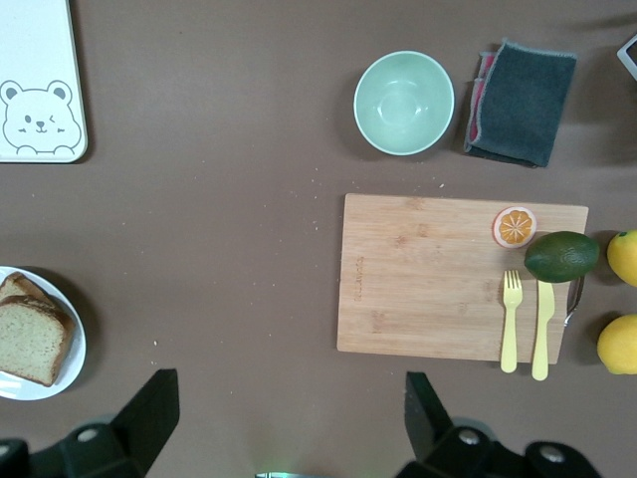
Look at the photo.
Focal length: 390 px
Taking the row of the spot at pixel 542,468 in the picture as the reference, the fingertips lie above it.
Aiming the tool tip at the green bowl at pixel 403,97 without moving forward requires 12.0 cm to the right and 20.4 cm up.
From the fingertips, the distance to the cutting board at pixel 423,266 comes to 41.0 cm.
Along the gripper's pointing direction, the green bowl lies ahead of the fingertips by 35.4 cm.
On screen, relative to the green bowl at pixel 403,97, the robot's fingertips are lower.
